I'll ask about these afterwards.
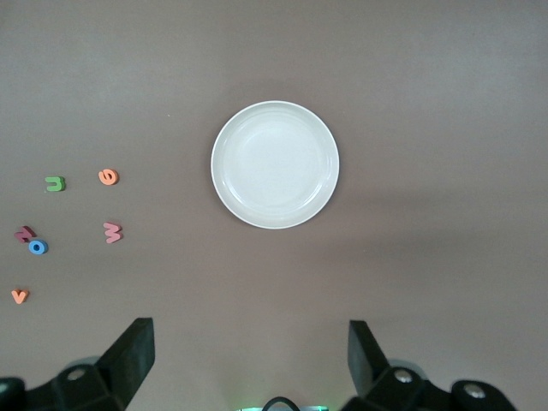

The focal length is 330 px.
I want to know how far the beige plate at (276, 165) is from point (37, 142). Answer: 14.9 inches
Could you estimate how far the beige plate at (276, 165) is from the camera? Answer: 21.0 inches
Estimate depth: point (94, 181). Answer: 21.0 inches
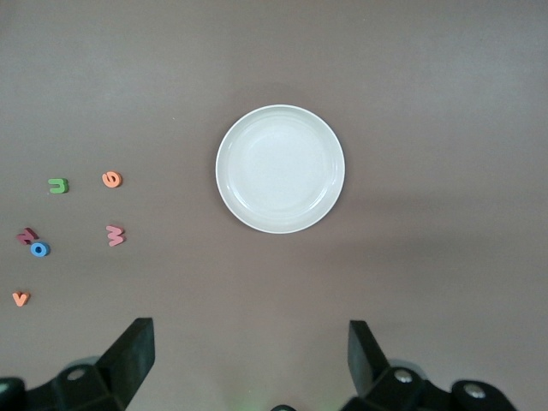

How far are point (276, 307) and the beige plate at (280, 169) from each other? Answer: 9.8 inches
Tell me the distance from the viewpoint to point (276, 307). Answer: 23.3 inches
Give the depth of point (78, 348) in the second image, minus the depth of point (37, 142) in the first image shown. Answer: 3.3 inches
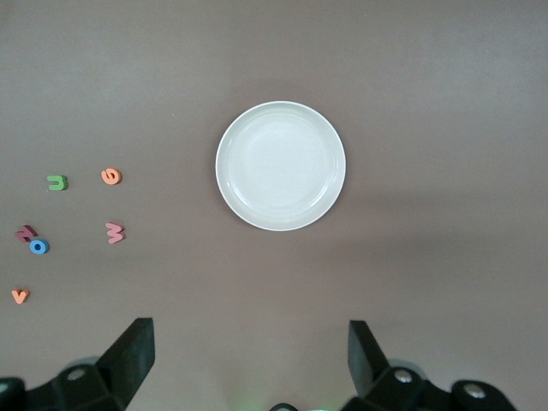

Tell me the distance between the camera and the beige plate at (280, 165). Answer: 20.6 inches
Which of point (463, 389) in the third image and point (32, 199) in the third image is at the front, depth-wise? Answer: Point (463, 389) in the third image
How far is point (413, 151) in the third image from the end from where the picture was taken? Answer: 21.1 inches
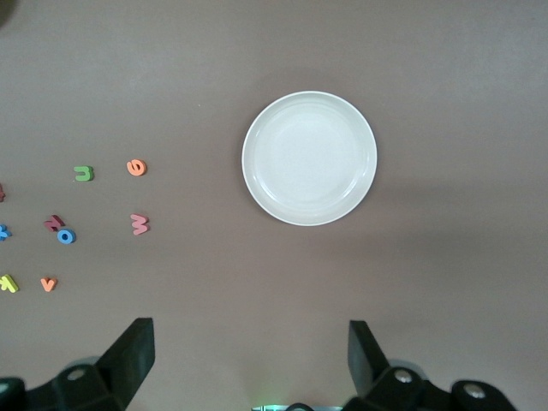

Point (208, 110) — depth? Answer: 19.5 inches
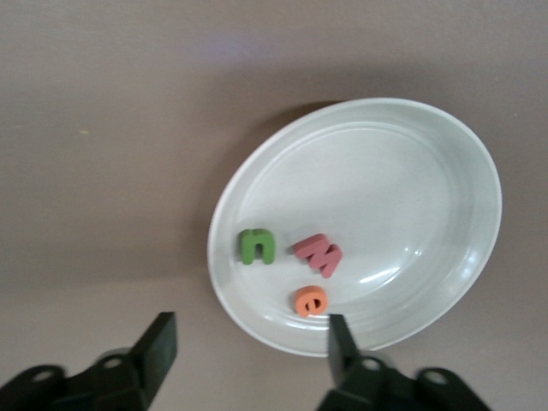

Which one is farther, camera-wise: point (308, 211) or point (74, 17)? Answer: Point (308, 211)
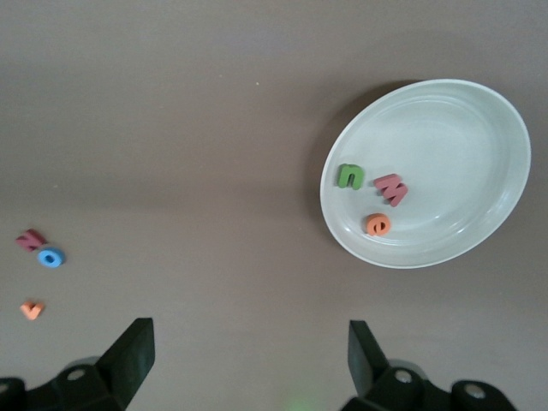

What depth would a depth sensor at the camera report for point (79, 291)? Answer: 16.6 inches
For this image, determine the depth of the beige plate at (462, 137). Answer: 12.4 inches
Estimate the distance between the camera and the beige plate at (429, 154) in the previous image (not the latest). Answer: 8.4 inches
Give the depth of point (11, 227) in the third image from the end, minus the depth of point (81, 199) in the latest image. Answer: 7.8 inches
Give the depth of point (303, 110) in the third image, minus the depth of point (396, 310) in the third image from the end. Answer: -3.5 inches
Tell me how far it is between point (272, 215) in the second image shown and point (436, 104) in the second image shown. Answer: 12.2 inches
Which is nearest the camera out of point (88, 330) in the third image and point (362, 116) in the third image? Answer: Point (362, 116) in the third image
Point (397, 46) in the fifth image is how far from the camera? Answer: 7.5 inches
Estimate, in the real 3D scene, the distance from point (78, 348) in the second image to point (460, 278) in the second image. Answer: 27.7 inches
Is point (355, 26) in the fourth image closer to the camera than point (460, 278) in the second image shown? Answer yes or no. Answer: Yes
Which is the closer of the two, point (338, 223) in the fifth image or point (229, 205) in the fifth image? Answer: Point (229, 205) in the fifth image
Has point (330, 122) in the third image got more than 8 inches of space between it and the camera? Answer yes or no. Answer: Yes
